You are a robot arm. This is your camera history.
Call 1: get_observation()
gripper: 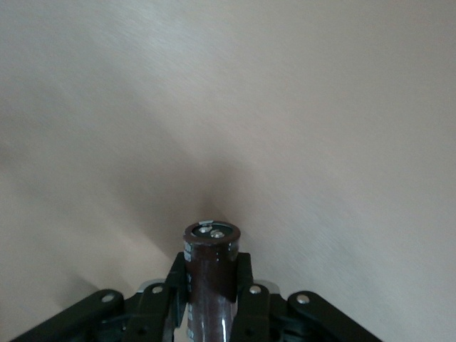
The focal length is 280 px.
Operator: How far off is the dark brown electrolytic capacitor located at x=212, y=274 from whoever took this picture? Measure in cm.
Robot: roughly 13.2 cm
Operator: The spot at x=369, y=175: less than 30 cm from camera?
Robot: yes
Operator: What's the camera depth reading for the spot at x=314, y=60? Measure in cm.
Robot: roughly 15.7 cm
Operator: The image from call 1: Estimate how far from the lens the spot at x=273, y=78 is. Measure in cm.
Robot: roughly 15.7 cm
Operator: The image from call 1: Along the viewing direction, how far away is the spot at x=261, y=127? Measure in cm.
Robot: roughly 16.2 cm
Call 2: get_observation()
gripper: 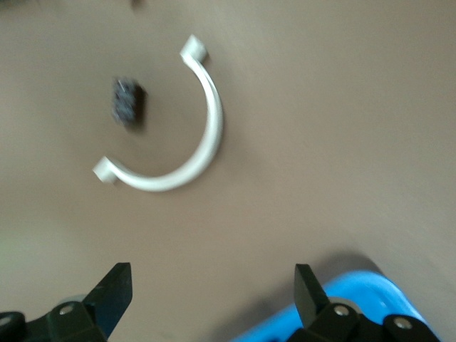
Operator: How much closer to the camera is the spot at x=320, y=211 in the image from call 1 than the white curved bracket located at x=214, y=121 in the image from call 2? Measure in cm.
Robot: 12.1 cm
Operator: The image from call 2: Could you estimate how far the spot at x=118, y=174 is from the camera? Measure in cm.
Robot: roughly 32.9 cm
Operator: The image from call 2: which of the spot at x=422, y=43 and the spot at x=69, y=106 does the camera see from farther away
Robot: the spot at x=69, y=106
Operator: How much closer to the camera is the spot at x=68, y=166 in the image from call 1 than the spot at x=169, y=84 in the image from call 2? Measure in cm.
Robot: 16.8 cm
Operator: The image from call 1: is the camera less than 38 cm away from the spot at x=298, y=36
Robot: yes
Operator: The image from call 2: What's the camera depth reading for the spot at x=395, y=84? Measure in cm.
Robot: roughly 27.4 cm
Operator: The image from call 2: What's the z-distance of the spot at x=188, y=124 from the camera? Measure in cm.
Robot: roughly 32.8 cm
